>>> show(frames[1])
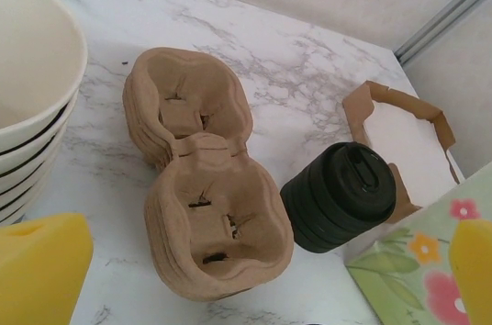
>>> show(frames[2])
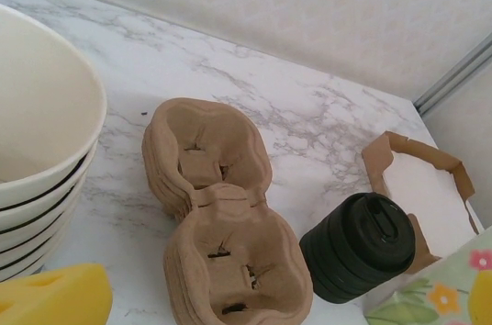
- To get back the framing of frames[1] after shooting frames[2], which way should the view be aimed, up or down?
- Down
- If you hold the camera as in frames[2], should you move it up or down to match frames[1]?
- Down
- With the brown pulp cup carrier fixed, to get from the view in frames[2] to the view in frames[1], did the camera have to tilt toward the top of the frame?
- No
